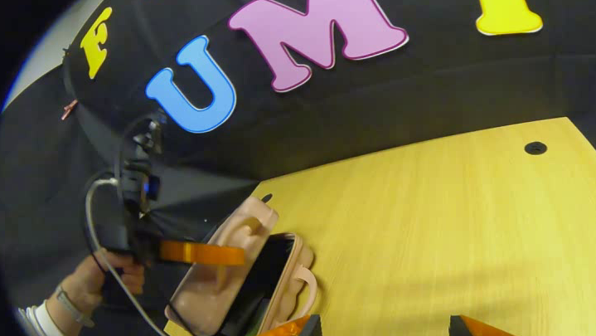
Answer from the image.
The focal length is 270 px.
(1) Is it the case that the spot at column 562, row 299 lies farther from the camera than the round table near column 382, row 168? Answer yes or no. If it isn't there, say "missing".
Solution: missing
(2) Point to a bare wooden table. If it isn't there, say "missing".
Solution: column 476, row 248
